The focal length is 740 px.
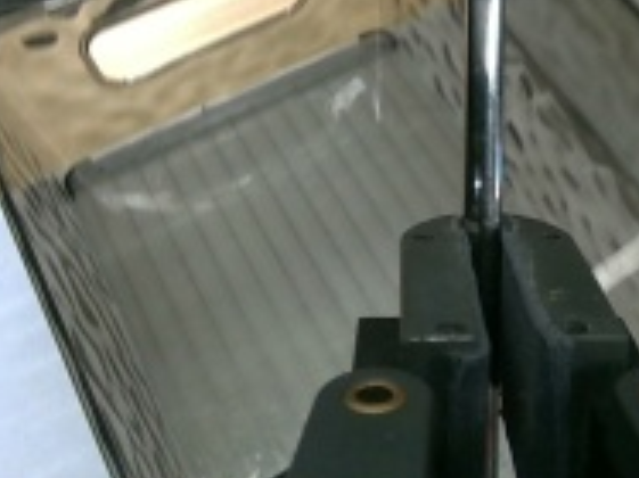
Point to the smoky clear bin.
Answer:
[42,56]

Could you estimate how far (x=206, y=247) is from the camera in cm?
28.3

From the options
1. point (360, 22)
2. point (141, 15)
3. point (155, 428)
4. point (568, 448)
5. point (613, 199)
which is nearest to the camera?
point (568, 448)

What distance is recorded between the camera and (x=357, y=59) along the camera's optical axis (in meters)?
0.32

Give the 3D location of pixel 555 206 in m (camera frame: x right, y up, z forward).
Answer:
(0.081, 0.011, 0.246)

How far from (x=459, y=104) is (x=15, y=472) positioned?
0.20 m

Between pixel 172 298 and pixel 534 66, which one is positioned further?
pixel 172 298

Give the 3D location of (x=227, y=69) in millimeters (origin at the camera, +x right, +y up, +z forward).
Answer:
(-36, 68, 305)

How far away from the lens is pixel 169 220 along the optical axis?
0.29 metres

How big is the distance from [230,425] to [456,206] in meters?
0.11

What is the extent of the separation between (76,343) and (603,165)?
0.493 feet

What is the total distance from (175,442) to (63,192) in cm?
10.5

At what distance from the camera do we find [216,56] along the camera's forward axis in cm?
29.8

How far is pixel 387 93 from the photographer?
30.6 centimetres

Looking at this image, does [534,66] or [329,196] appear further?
[329,196]

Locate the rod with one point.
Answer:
(483,22)

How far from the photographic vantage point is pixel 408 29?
0.30 meters

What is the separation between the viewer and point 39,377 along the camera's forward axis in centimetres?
27.0

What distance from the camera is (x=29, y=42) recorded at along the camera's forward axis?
25.3 cm
